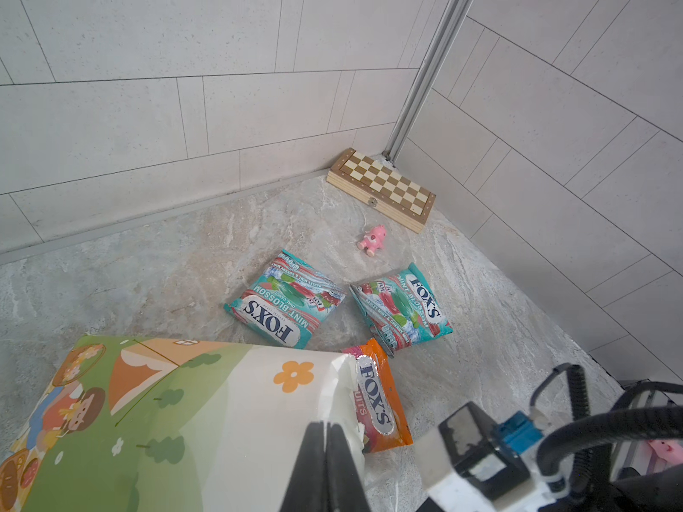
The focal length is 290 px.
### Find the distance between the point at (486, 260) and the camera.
about 67.7 cm

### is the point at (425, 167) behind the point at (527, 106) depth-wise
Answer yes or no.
yes

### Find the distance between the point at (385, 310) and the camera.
about 47.6 cm

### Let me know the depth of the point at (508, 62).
about 61.1 cm

